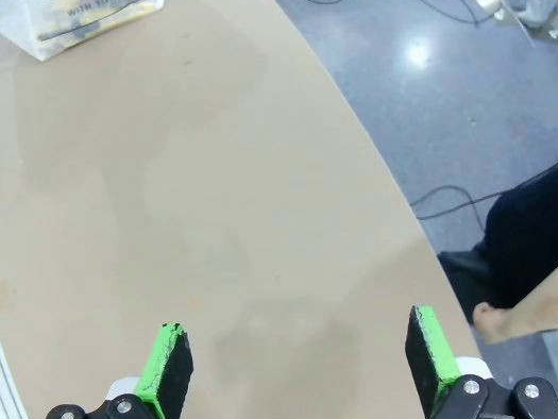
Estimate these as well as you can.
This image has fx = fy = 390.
Let me know the depth of the point at (16,255). A rough figure will do. Say it as you would aloud.
Answer: Forty-five centimetres
Is the point at (394,306) farther from the camera than the point at (459,196), or is it the other way around?
Answer: The point at (459,196)
So how far is the point at (459,196) from the point at (16,97)? A rough figure will do. Say it as you would aloud.
Answer: One hundred fifty-one centimetres
the depth at the point at (53,1)? A rough figure will do. Say it as you would aloud.
Answer: Forty-six centimetres
I need to know: is the point at (220,127) over 30 centimetres from the camera?
Answer: Yes
Need depth of the point at (16,97) from the camera. A rough figure will do. Say it as you would aloud.
Answer: Fifty-two centimetres
Could you estimate how far the point at (241,257) is from the camera? A rough figure will do. Say it as you would aloud.
Answer: Forty-eight centimetres
